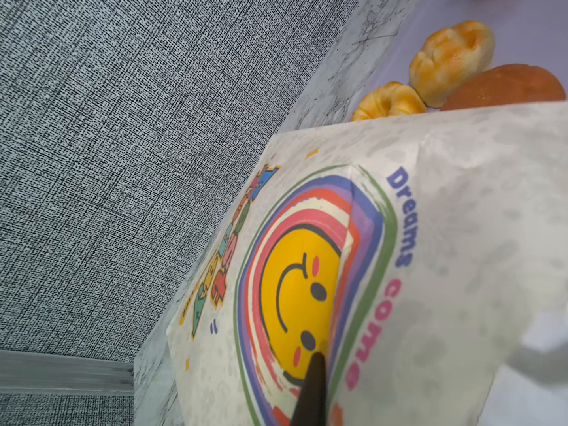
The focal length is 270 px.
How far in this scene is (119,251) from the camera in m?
0.548

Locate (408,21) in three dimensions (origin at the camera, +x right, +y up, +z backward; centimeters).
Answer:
(18.3, 26.2, -36.7)

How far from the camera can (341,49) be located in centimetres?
47.3

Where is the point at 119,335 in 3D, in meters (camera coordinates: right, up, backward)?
(-0.332, -0.236, -0.591)

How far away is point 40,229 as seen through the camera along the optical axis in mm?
485

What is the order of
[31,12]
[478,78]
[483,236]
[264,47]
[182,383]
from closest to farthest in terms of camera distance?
[483,236] → [182,383] → [478,78] → [31,12] → [264,47]

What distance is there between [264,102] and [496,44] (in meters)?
0.417

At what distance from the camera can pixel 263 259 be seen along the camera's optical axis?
12.5 cm

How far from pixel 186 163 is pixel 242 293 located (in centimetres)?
46.9

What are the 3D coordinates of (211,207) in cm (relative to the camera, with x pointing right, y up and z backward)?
(-14.9, 1.1, -59.0)

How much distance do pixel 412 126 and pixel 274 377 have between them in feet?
0.322

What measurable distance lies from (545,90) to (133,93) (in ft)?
1.779

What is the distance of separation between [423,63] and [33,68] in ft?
1.690

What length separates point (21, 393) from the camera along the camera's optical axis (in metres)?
0.500

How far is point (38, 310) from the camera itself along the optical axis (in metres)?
0.521

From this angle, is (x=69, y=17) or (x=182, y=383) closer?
(x=182, y=383)

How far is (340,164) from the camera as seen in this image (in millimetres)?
105

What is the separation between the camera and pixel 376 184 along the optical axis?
85 millimetres

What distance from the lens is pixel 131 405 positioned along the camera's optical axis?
581 mm

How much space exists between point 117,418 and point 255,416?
2.015ft

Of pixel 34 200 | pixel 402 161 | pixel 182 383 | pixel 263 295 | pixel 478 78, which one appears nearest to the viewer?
pixel 402 161

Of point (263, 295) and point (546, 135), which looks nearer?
point (546, 135)

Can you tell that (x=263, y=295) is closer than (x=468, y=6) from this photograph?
Yes
